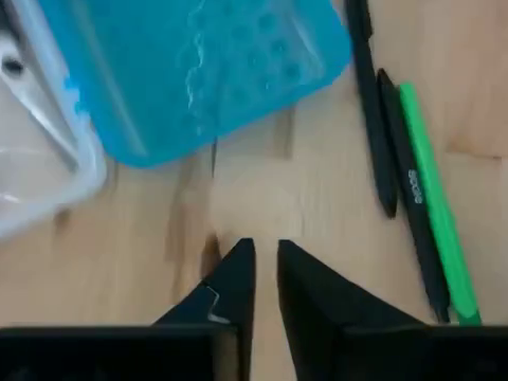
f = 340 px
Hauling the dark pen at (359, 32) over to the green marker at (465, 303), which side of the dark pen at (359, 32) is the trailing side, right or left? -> left
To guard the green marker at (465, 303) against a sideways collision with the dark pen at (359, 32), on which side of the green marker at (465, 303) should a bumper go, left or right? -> left
